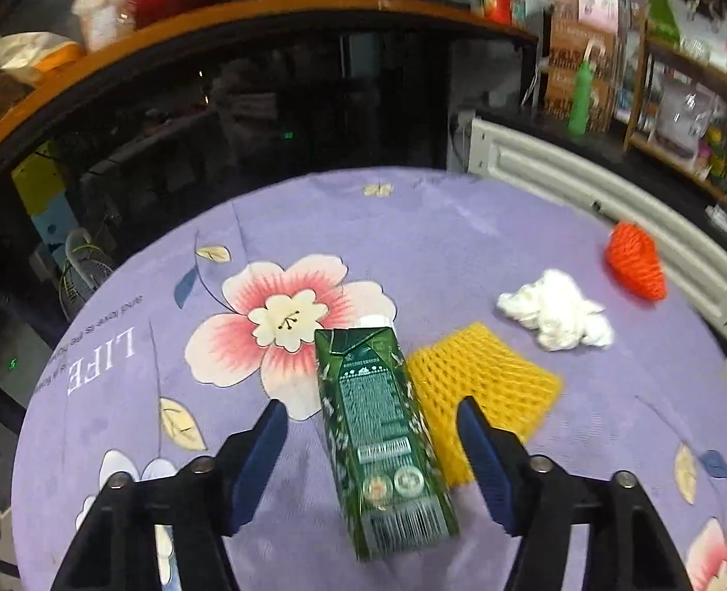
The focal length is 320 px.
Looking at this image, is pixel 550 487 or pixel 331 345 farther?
pixel 331 345

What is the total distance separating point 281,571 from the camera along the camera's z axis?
0.114 m

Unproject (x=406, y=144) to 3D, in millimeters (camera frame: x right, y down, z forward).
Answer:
(185, -669, 1269)

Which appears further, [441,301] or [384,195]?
[384,195]

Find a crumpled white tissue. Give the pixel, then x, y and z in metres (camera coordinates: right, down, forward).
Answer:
[558, 310], at (0.138, 0.008, 0.194)

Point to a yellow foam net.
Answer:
[478,382]

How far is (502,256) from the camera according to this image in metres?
0.273

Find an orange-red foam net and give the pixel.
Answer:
(635, 265)

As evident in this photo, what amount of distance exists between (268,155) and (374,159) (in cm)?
57.2

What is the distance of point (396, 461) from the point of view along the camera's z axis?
11.6 centimetres

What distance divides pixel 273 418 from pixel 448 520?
7.9 centimetres

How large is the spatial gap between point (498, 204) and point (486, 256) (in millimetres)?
108

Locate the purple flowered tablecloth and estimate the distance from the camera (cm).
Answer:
(422,233), 30.5 cm

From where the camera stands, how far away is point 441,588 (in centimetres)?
10.3

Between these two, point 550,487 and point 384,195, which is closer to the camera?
point 550,487

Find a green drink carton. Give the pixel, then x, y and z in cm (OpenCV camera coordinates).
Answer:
[383,438], at (0.8, 6.0, 12.3)

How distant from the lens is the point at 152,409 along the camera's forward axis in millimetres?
186

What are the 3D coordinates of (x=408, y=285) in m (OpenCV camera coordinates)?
(0.036, -0.009, 0.255)

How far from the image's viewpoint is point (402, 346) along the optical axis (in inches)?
8.42

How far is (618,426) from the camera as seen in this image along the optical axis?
0.148m

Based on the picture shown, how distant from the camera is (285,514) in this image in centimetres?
13.9

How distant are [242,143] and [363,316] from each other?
1.861m
